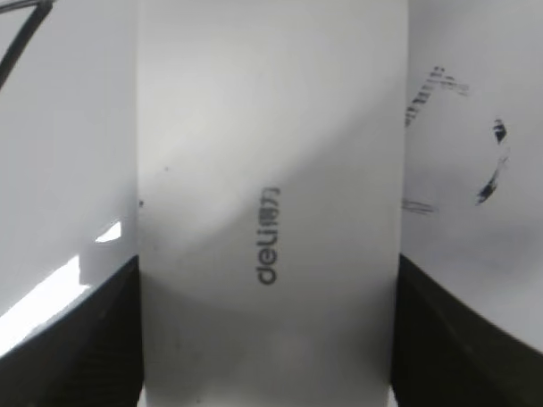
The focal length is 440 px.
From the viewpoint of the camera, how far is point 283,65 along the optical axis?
9.4 cm

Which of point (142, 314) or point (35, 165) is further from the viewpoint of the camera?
point (35, 165)

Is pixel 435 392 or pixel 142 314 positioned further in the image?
pixel 142 314

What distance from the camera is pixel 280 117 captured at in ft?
0.31

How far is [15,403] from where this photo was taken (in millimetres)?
61

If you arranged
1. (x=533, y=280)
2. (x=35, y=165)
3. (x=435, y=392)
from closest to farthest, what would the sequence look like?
(x=435, y=392) < (x=35, y=165) < (x=533, y=280)

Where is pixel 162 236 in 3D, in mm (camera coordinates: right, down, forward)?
(-25, 7, 99)

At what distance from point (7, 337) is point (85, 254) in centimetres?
3.7

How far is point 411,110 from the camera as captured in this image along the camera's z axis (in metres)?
0.14

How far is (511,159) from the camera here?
149 mm

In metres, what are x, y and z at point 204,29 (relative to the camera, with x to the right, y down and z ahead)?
(-0.014, -0.037, 0.093)

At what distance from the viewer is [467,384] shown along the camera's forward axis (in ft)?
0.23

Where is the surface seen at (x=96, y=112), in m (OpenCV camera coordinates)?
(-0.053, -0.028, 0.134)

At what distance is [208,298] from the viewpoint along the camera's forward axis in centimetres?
10.1

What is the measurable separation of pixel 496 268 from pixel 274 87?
0.11m

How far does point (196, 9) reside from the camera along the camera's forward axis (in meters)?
0.09

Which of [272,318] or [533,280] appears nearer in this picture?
[272,318]

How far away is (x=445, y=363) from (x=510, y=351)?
0.01 metres

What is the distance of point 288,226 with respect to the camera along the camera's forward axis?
98 millimetres

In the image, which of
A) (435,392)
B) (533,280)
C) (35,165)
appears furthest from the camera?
(533,280)

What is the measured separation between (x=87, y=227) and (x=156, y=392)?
0.06 meters

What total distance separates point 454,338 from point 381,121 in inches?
1.83

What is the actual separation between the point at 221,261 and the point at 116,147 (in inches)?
2.36
